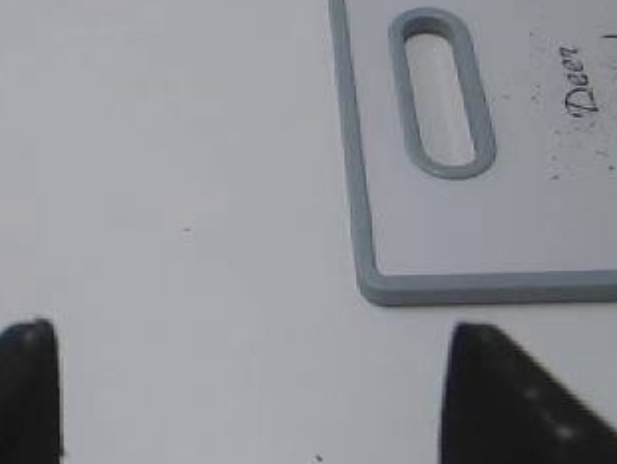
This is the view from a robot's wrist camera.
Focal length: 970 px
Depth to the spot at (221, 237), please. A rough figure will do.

The depth is 0.43 metres.

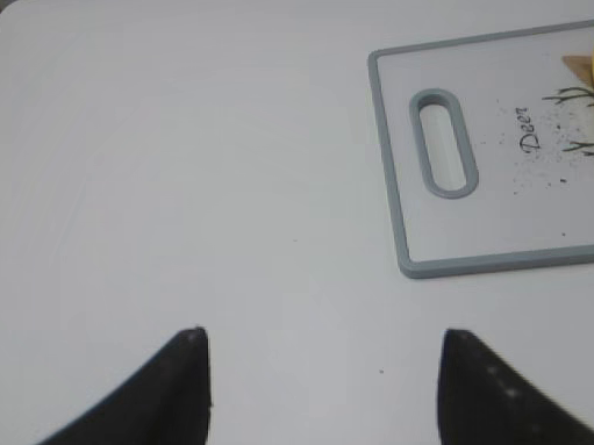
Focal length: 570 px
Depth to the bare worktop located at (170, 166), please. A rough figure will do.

The depth is 0.48 metres.

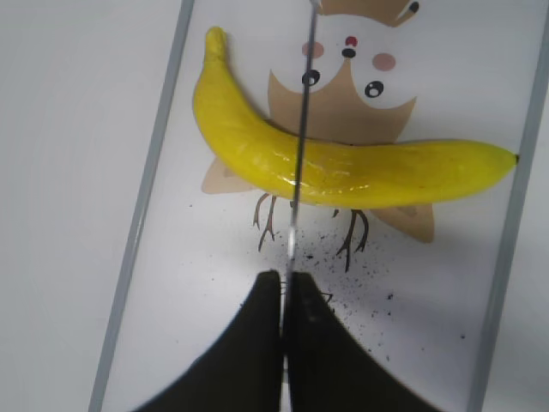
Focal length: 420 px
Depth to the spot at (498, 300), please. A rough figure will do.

The depth is 0.24 metres.

